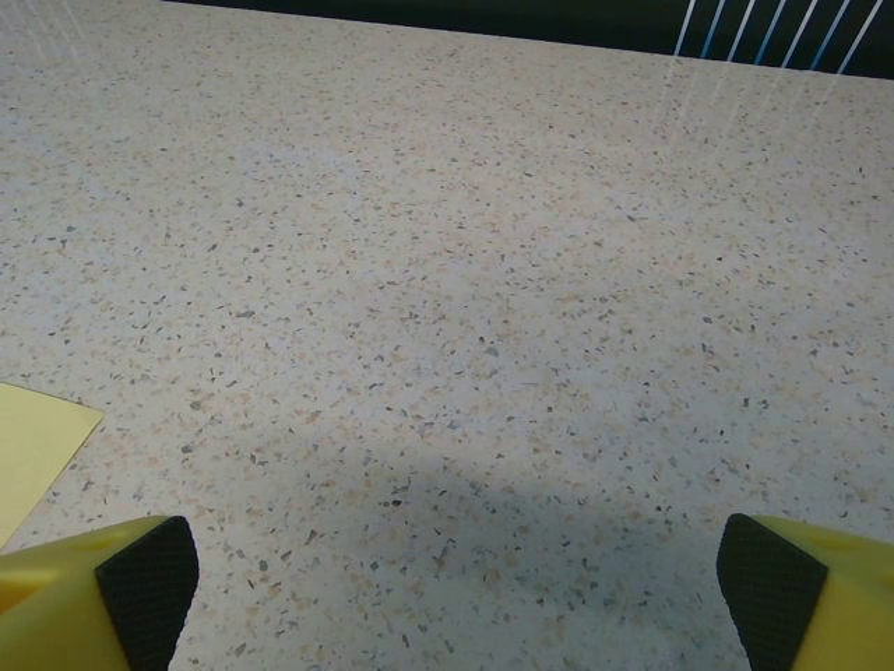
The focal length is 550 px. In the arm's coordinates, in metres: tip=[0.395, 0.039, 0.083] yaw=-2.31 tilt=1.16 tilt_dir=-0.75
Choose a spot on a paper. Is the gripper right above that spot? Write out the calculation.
Paper: at (45, 429)
Spot straight below the gripper: (450, 640)
Gap right in the picture ≈ -0.142 m
Gap up in the picture ≈ 0.065 m
Picture right, in the arm's axes = (cos(yaw), sin(yaw)) = (cos(-2.31), sin(-2.31)) = (-0.674, -0.739)
Picture up, in the arm's axes = (-sin(yaw), cos(yaw)) = (0.739, -0.674)
Move = gap right × picture right + gap up × picture up = -0.142 × (-0.674, -0.739) + 0.065 × (0.739, -0.674) = (0.144, 0.061) m
Target = tip + move = (0.395, 0.039) + (0.144, 0.061) = (0.539, 0.100) m
Length of the move = √(0.144² + 0.061²) = 0.156 m
Lined up (within 0.02 m)? 0.156 ≥ 0.02, so no
